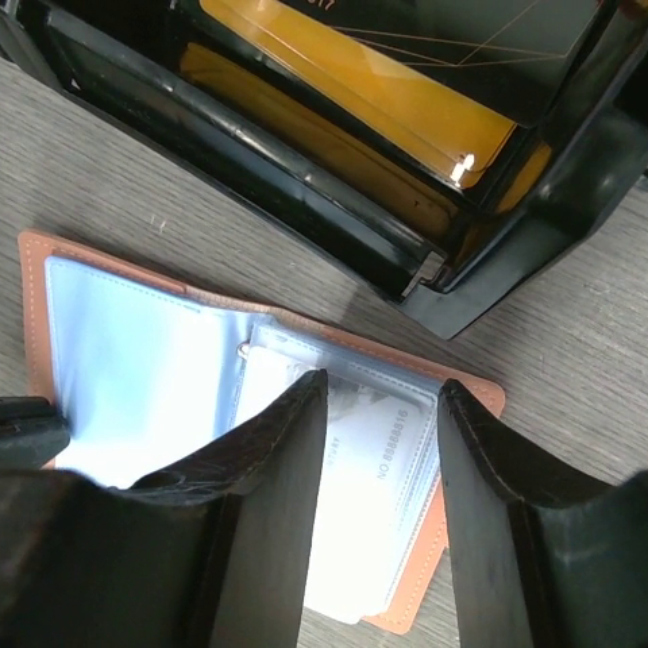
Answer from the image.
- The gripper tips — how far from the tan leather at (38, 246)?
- 0.120 m
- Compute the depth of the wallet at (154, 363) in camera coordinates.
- 0.169 m
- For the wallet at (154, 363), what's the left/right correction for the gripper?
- left 0.072 m
